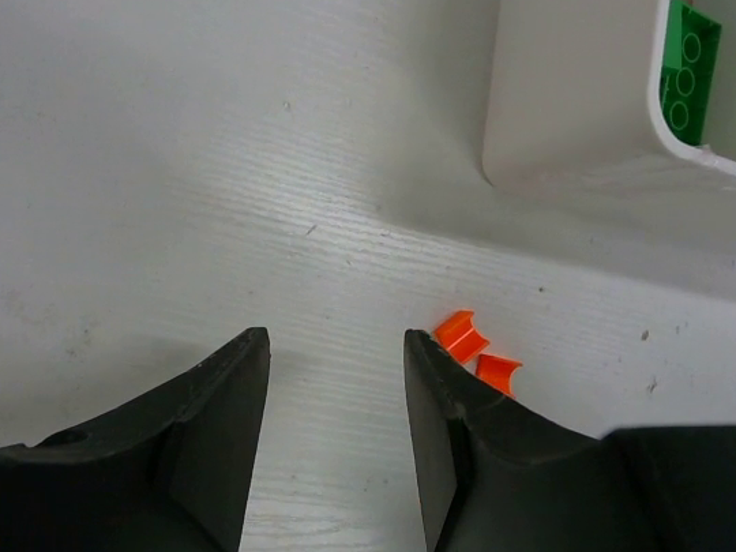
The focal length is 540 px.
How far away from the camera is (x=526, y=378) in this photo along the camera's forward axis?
9.21 inches

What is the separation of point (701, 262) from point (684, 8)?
12.5cm

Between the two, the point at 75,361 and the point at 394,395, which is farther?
the point at 394,395

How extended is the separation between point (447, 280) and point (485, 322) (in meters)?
0.026

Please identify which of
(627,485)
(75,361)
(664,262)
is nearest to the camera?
(627,485)

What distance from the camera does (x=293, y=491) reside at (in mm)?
191

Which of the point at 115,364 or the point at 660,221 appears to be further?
the point at 660,221

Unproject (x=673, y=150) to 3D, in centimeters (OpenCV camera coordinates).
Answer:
(8.0, -3.3, 13.9)

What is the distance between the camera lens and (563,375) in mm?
243

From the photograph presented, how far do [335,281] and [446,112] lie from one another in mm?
84

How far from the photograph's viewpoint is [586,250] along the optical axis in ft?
0.816

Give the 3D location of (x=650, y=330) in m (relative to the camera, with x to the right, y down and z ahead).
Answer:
(0.142, 0.027, 0.266)

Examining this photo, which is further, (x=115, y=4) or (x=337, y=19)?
(x=337, y=19)

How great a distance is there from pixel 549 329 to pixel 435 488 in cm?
15.9

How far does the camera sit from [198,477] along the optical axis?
0.278 ft

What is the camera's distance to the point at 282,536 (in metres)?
0.189

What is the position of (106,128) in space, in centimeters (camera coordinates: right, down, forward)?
(-8.3, -4.7, 16.7)

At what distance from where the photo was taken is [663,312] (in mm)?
269

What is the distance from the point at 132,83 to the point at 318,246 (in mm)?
81

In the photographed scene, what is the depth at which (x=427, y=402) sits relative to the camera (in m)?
0.108

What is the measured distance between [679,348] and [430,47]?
197mm

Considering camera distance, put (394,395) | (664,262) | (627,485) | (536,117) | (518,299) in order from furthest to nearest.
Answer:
(664,262) > (518,299) > (394,395) > (536,117) > (627,485)

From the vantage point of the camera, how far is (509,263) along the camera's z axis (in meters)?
0.231
